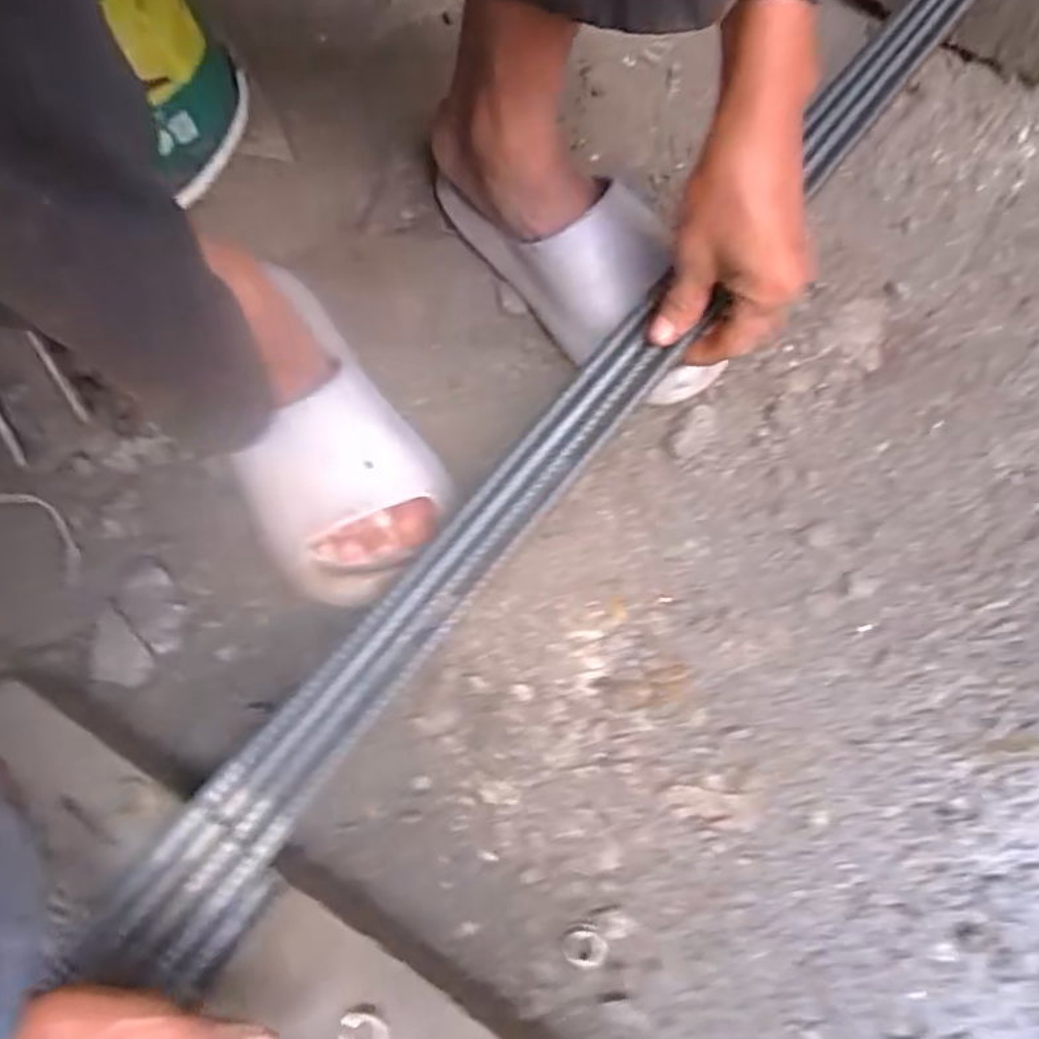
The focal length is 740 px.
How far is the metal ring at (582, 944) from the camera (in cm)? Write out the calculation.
Opposite edges: (585, 923), (585, 971)
Physical size ≈ 2.9 cm
Size in the image = 971 - 923 = 48 px
Depth = focal length · physical size / size in the image = 740 · 2.9 / 48 = 44.7 cm
